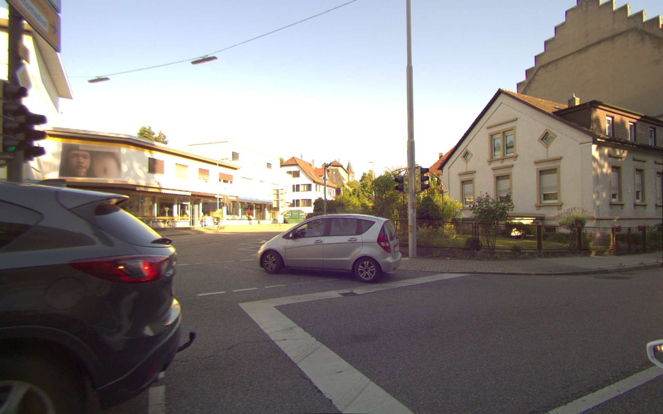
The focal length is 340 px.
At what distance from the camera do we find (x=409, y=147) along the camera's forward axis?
39.0 feet

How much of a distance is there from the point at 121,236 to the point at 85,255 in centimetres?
24

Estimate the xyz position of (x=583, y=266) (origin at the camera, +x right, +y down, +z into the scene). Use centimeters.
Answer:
(783, 173, 1067)

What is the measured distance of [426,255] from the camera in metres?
12.0

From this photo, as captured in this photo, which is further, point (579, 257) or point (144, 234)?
point (579, 257)

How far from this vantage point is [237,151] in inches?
1750

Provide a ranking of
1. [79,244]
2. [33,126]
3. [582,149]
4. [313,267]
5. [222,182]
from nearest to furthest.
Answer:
[79,244]
[33,126]
[313,267]
[582,149]
[222,182]

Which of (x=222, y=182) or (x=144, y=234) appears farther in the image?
(x=222, y=182)

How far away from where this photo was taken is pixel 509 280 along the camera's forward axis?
843cm

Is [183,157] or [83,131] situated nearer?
[83,131]

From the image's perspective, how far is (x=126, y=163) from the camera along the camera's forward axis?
89.1ft

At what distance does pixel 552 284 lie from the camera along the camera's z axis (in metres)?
8.05

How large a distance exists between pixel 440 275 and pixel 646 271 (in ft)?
22.3

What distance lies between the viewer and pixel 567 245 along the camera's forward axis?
13772 mm

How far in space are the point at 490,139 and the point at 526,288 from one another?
19.4 meters

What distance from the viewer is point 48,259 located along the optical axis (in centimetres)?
192

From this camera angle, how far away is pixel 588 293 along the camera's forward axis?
6.88 meters

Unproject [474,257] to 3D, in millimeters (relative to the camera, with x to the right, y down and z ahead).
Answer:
(4888, 1593, 11806)

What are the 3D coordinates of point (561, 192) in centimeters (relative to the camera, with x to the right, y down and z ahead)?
(1332, -96, 1986)

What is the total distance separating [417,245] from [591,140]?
13.8m

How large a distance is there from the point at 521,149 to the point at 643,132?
8.22 metres

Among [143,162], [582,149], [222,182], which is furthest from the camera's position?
[222,182]

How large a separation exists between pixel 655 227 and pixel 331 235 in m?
22.9
